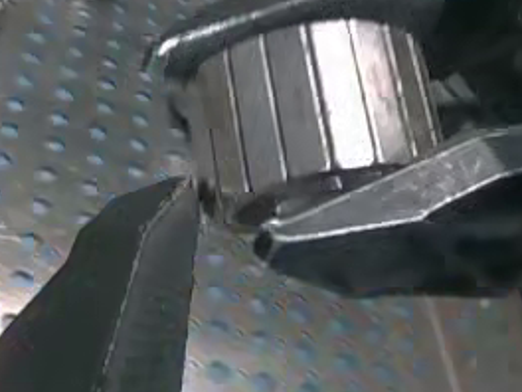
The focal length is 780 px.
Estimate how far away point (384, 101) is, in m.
0.119
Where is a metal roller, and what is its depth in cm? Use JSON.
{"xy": [307, 109], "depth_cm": 11.5}
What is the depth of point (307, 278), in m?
0.109
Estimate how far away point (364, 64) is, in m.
0.121
